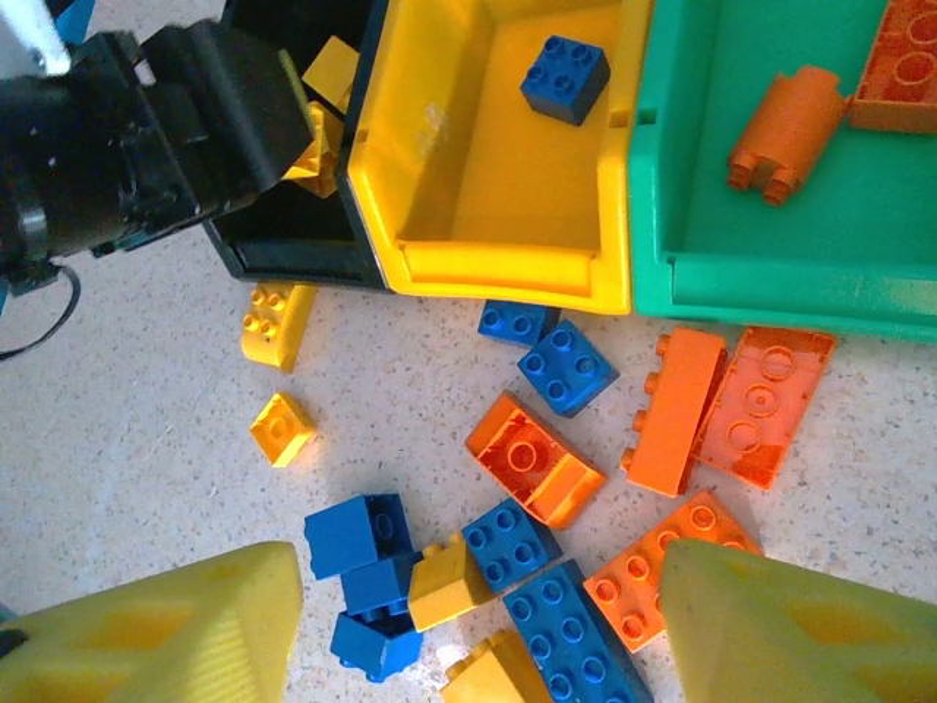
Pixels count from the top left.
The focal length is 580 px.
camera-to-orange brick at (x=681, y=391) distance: 22 cm
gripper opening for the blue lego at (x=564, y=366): 3 cm
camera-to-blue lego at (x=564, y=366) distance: 25 cm
